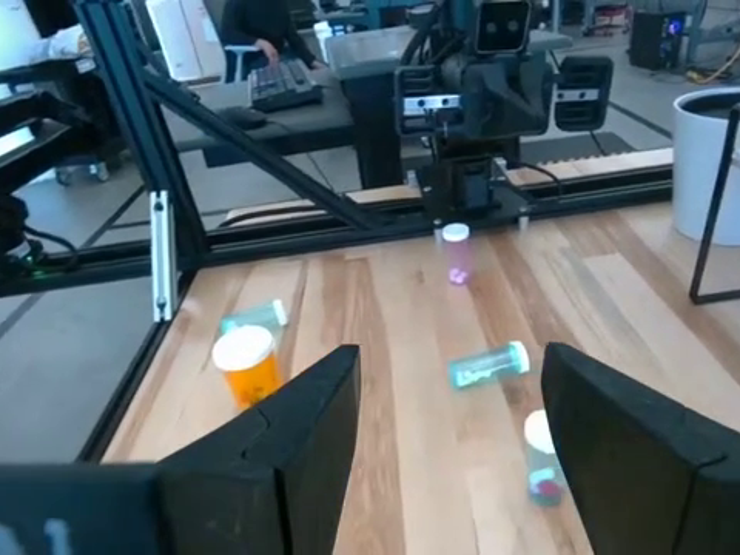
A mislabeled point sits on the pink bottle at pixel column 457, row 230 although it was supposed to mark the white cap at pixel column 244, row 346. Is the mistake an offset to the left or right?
right
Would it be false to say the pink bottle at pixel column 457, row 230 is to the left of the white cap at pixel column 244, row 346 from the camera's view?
yes
